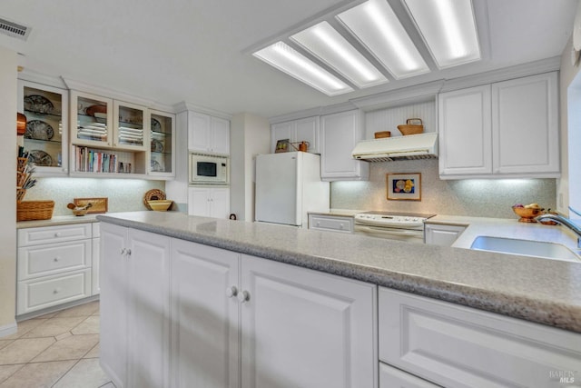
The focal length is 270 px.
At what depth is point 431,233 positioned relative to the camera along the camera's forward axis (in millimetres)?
2838

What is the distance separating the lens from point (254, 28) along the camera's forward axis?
2.04m

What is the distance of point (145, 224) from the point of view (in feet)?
4.32

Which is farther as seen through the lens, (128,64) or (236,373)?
(128,64)

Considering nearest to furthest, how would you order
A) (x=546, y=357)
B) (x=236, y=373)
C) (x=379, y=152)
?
(x=546, y=357), (x=236, y=373), (x=379, y=152)

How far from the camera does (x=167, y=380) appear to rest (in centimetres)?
121

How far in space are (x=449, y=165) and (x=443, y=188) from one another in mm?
399

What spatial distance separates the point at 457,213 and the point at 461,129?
0.98 meters

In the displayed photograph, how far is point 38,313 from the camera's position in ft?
8.91

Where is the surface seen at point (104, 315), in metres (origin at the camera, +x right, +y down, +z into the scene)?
(-1.13, 0.74, 1.67)

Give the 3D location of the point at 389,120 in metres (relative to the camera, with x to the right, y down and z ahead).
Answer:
(1.35, -1.00, 3.72)

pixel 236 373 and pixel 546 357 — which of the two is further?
pixel 236 373

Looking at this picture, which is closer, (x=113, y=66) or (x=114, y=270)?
(x=114, y=270)

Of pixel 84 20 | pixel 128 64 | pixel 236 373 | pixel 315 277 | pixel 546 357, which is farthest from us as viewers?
pixel 128 64

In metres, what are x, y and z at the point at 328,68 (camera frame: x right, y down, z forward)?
(0.36, -1.21, 2.63)

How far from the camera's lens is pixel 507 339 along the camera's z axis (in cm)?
49

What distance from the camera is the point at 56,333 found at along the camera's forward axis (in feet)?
7.82

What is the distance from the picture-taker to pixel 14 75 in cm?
236

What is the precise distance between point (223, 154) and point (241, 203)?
2.75 ft

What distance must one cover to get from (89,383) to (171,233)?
142 cm

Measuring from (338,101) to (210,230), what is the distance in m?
3.11

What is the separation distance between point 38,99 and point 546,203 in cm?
537

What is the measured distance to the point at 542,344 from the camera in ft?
1.51
